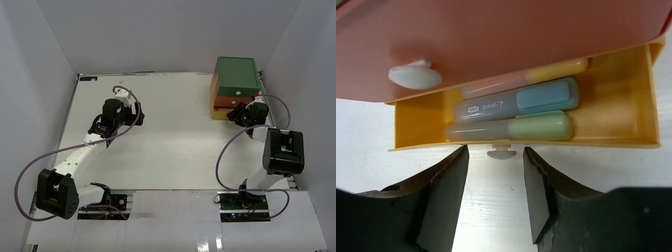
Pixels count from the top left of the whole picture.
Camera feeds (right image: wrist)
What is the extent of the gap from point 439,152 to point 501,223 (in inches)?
4.13

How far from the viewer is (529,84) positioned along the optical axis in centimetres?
15.5

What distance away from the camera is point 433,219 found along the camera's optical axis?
7.8 centimetres

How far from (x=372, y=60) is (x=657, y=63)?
0.168m

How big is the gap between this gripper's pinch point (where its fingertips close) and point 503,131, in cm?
2.0

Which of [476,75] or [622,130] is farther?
[622,130]

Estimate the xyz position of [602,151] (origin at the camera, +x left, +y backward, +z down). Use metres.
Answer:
(-0.074, -0.154, 0.017)

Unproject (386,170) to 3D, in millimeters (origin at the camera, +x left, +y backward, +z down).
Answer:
(168, -289, 59)

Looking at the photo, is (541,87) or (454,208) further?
(541,87)

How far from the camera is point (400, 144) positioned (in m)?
0.175

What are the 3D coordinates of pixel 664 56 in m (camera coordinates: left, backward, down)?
(-0.109, -0.138, -0.050)

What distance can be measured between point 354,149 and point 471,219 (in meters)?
0.251

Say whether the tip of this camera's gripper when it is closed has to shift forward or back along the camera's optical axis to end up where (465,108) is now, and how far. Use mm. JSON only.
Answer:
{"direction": "forward", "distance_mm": 38}

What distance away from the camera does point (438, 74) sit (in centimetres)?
8.9

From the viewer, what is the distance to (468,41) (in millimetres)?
69

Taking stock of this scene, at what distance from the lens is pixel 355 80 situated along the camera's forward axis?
0.102m

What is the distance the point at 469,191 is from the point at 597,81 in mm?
159

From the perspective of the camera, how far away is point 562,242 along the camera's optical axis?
6.4 cm

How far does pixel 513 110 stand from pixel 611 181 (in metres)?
0.091

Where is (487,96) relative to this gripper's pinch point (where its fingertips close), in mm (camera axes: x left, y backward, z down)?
(9, -28, -45)

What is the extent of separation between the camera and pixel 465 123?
0.622 feet

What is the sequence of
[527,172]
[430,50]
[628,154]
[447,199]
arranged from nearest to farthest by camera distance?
[430,50], [447,199], [527,172], [628,154]

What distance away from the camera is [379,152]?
0.298m

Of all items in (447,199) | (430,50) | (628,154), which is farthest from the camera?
(628,154)

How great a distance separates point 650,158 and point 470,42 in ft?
0.464

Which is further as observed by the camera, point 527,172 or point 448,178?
point 527,172

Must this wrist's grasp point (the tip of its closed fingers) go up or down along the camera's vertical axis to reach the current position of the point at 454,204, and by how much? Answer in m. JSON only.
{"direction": "down", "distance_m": 0.025}
